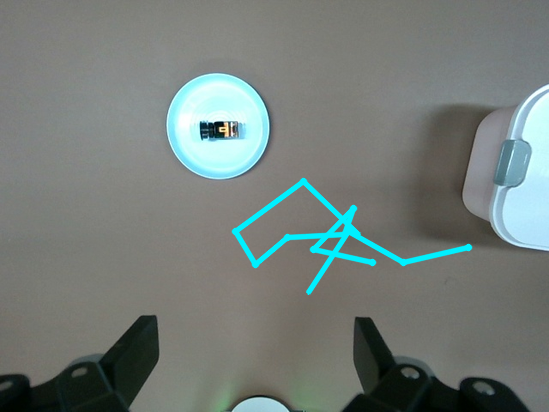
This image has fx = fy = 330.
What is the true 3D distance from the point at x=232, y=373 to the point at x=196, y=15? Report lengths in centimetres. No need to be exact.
approximately 71 cm

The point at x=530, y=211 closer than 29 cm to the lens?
no

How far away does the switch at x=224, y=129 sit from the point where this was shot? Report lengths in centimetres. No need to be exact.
approximately 58 cm

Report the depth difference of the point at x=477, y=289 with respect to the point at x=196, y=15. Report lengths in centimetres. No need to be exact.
approximately 9 cm

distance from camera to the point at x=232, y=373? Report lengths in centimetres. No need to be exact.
approximately 72 cm

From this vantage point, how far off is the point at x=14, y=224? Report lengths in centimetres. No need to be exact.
approximately 66 cm

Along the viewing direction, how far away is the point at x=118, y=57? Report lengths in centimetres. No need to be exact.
approximately 59 cm

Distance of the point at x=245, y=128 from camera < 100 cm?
yes

